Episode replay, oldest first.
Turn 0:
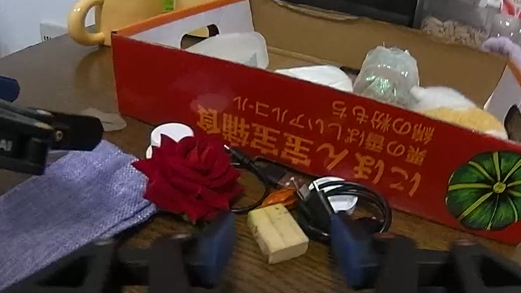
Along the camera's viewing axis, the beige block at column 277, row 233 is 183 mm out.
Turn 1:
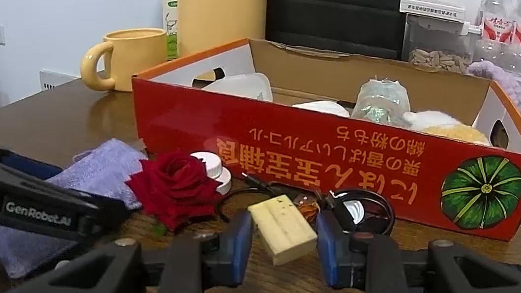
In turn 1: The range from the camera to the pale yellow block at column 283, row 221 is 149 mm.
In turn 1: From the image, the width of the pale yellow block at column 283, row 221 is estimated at 20 mm.
